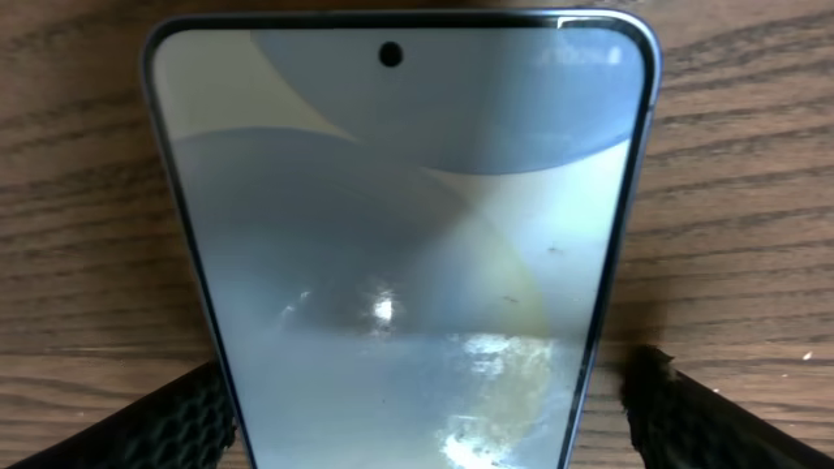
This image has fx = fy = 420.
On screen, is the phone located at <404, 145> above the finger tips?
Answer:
Yes.
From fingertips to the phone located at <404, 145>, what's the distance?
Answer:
It measures 56 millimetres.
